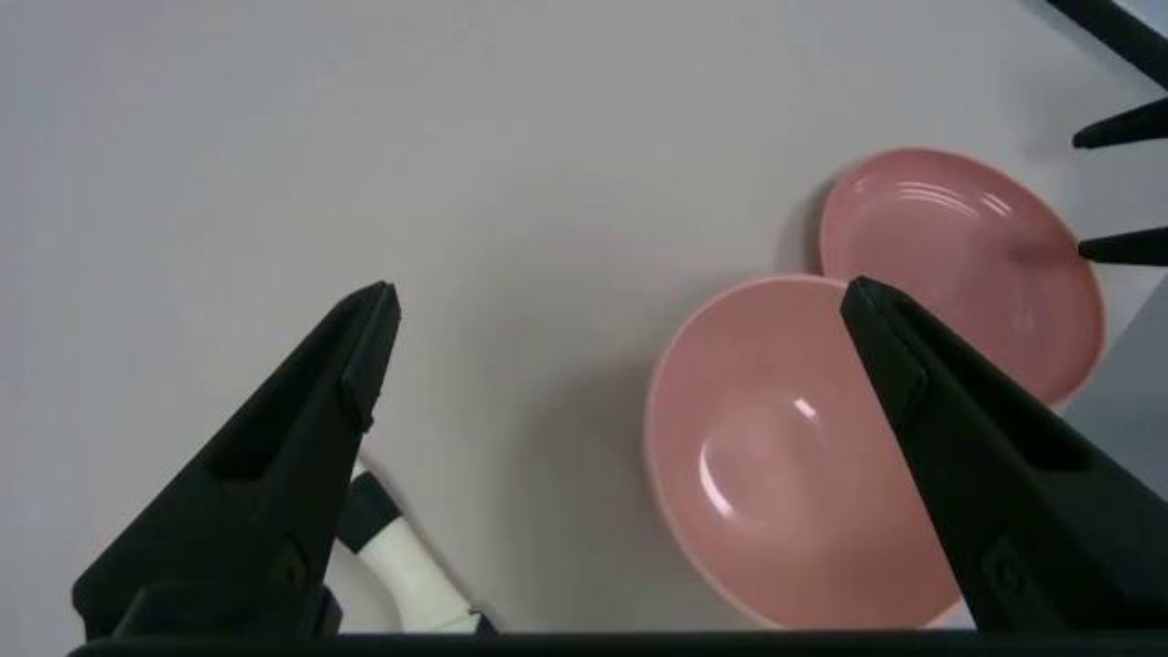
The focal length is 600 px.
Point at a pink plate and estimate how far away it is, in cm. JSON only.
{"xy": [935, 227], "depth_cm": 38.6}
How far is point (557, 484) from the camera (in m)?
0.30
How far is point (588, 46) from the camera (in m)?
0.42
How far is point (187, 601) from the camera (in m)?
0.07
